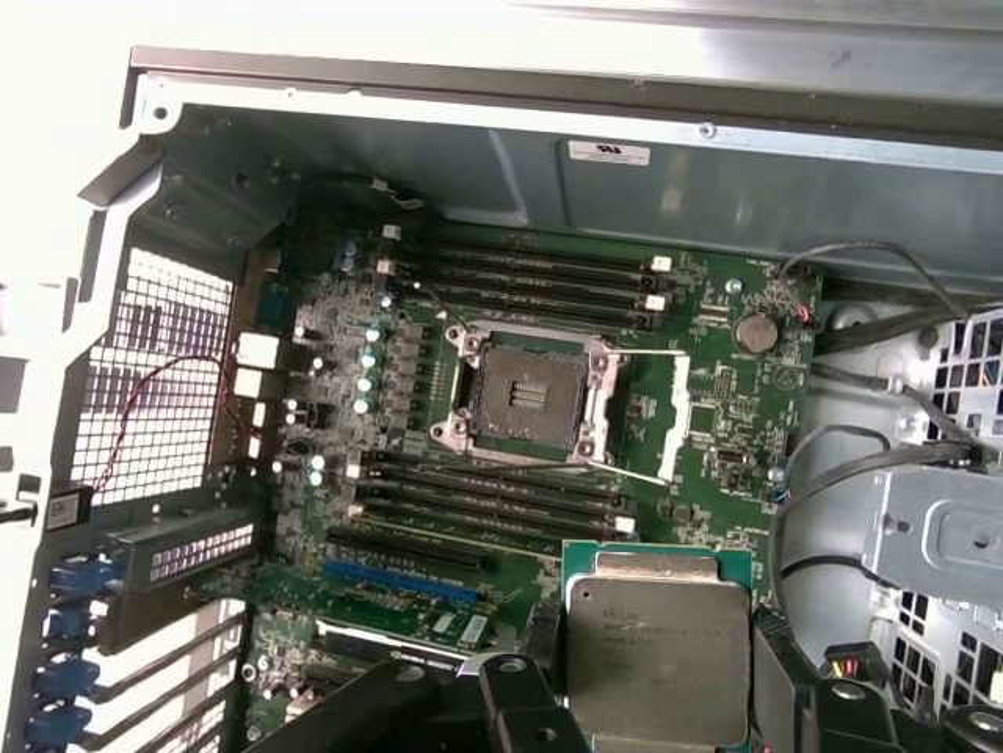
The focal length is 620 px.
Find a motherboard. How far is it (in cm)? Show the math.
Location: (503, 396)
Opposite edges: (259, 470), (767, 525)
Size in pixels = √((767 − 259)² + (525 − 470)²) = 511 px
True size ≈ 27.8 cm
Depth = focal length × true size ÷ size in pixels = 620 × 27.8 ÷ 511 = 33.7 cm
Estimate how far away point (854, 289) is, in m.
0.32
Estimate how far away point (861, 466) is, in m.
0.25
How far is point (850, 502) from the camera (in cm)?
31.5
